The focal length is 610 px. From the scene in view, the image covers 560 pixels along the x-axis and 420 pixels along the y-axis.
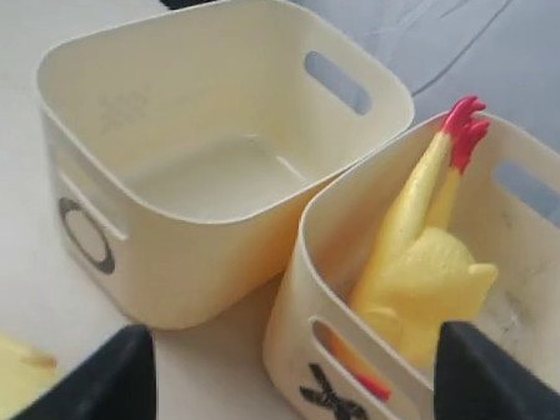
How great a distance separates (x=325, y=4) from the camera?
2.464ft

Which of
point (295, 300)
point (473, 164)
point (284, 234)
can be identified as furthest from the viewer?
point (473, 164)

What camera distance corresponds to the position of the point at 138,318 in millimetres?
440

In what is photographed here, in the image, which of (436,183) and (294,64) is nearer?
(436,183)

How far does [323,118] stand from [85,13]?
30.9cm

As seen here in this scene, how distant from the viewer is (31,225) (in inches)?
18.80

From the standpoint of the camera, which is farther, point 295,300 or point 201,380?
point 201,380

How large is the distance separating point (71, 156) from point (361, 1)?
45.3cm

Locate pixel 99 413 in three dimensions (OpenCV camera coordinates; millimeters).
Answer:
(-26, 29, 90)

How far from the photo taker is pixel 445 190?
47.0 centimetres

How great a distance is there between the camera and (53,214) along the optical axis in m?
0.489

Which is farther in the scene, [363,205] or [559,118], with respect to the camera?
[559,118]

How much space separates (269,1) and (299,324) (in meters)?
0.286

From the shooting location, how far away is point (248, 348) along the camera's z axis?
0.454 metres

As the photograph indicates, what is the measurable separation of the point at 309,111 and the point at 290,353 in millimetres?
242

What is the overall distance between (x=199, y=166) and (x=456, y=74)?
0.296 m

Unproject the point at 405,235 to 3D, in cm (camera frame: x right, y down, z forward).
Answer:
(8.3, 1.7, 40.6)

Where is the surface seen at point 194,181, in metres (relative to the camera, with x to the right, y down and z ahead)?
(-0.075, -0.025, 0.542)

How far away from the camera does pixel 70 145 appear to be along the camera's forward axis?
356 mm

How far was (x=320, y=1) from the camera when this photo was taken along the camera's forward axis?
75.5 centimetres

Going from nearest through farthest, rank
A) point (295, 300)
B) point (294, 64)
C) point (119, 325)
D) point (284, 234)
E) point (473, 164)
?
point (295, 300) < point (284, 234) < point (119, 325) < point (473, 164) < point (294, 64)

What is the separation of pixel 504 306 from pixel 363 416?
0.715 feet

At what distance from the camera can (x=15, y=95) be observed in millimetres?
565
